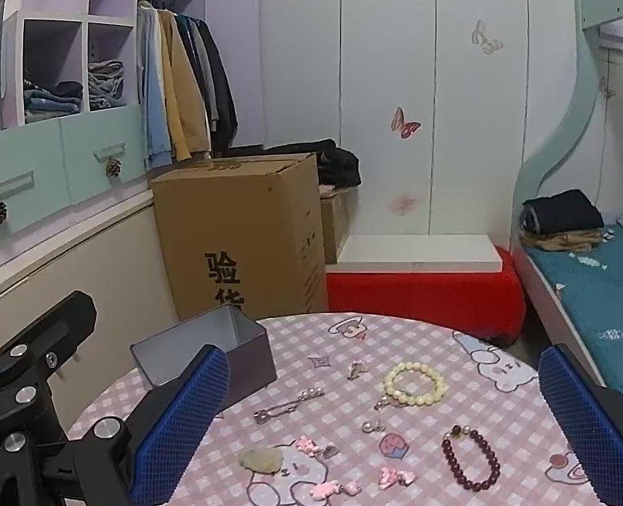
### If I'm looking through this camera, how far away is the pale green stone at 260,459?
Approx. 0.3 metres

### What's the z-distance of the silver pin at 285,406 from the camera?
Approx. 0.4 metres

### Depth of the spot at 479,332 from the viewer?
Approx. 1.4 metres

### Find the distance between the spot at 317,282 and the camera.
Approx. 1.3 metres

